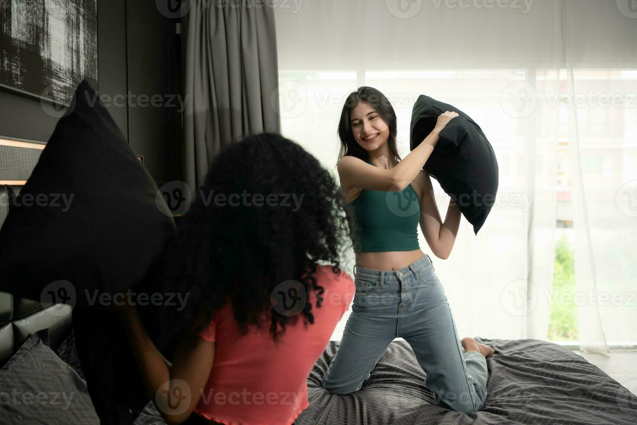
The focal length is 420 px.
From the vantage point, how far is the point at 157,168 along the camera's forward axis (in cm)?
272

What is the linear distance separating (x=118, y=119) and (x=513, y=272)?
2770mm

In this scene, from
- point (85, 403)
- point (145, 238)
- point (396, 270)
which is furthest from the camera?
point (396, 270)

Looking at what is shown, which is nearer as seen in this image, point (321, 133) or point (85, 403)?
point (85, 403)

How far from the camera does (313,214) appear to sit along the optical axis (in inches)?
31.6

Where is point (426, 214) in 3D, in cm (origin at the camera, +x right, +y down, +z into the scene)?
(45, 1, 178)

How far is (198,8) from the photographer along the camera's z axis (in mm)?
2814

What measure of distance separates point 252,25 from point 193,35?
15.6 inches

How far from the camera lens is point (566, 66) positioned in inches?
118

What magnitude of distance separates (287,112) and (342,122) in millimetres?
1362

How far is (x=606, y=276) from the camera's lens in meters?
3.07

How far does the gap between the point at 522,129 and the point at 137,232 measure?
3.02 meters

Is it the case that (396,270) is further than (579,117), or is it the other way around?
(579,117)

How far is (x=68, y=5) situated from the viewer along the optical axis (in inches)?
61.3

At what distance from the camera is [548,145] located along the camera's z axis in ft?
10.1

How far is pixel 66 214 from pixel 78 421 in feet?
2.20

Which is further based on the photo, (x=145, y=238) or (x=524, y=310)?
(x=524, y=310)

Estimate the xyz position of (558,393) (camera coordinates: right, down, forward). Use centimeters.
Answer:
(83, 63, 146)

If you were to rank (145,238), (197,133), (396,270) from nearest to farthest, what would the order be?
1. (145,238)
2. (396,270)
3. (197,133)

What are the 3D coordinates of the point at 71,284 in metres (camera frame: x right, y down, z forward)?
(-0.39, 0.11, 0.66)

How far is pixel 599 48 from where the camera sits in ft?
9.87

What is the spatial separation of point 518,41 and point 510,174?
951 mm

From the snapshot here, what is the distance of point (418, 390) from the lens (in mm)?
1570
